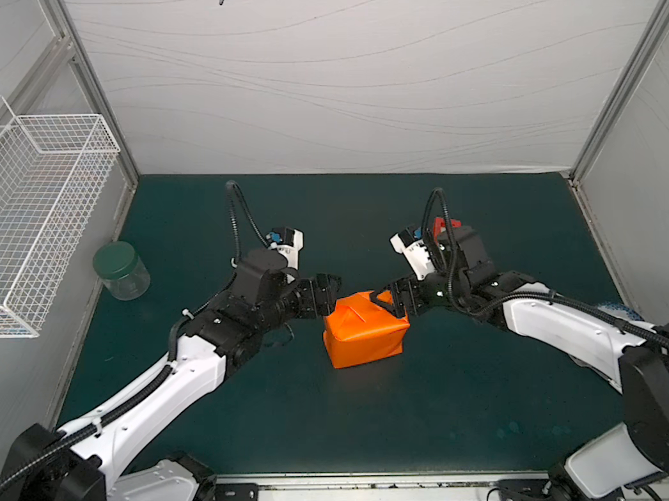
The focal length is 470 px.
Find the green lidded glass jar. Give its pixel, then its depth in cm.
(126, 276), 94.0 cm
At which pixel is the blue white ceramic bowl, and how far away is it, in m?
(616, 309), 0.939 m
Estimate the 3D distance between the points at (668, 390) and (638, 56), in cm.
81.2
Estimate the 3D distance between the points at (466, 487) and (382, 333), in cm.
28.9
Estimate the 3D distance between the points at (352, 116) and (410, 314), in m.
0.553
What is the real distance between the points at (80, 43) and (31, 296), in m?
0.614
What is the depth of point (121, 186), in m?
1.239
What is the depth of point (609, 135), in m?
1.149
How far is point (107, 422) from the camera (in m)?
0.451
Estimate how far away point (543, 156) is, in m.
1.241
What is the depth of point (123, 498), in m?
0.506
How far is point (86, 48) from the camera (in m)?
0.991
